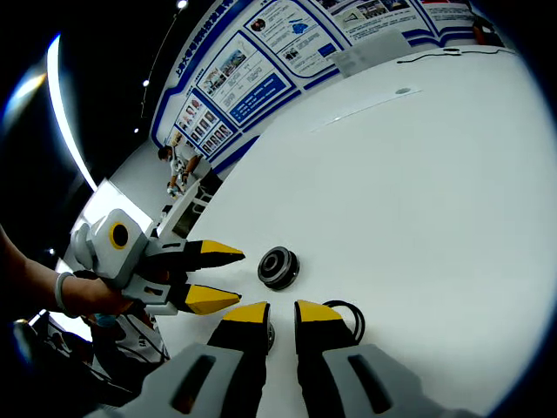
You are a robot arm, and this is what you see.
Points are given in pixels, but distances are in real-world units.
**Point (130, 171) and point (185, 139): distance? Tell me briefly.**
Just about 1.69 m.

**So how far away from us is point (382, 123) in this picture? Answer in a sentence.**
It's about 0.24 m away.

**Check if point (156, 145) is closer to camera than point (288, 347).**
no

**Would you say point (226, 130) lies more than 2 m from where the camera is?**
yes

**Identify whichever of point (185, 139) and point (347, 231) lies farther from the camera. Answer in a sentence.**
My answer is point (185, 139).

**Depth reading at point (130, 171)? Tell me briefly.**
Roughly 3.15 m.

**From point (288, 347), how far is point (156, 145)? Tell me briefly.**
Around 5.03 m.

